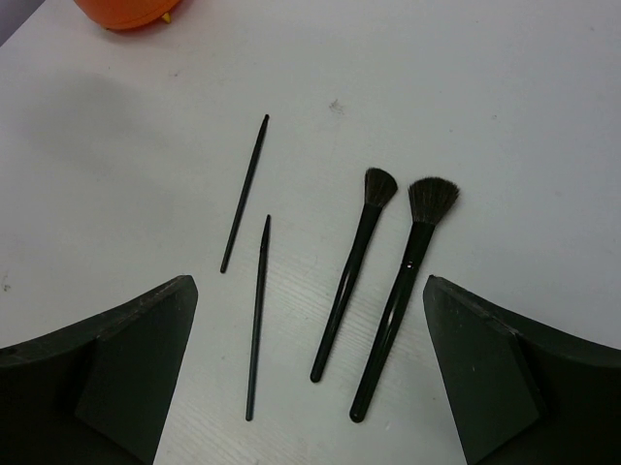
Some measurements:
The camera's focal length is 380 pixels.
Is the larger brush at (432, 194) to your left, gripper-wise? Write 1 for yes and 0 for no. -> 0
how much left or right till im lined up with the thin black pencil at (264, 125)
Report lengths in centimetres. Spell it out. -> left: four centimetres
Give me the depth of the thin black pencil at (264, 125). Report lengths in centimetres. Spell it out. -> thirty-seven centimetres
The larger brush at (432, 194): still ahead of the fingertips after they advance 6 centimetres in the direction they face? Write 1 for yes and 0 for no. -> 1
